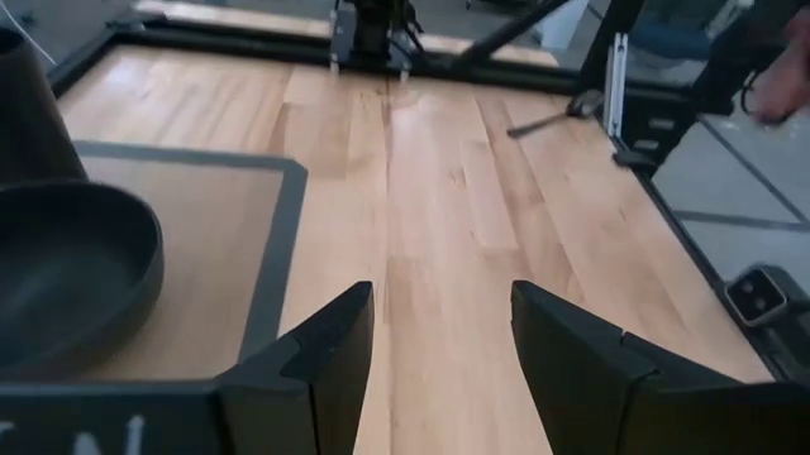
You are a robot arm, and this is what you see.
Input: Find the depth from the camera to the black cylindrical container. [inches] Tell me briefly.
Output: 13.1 inches or so.
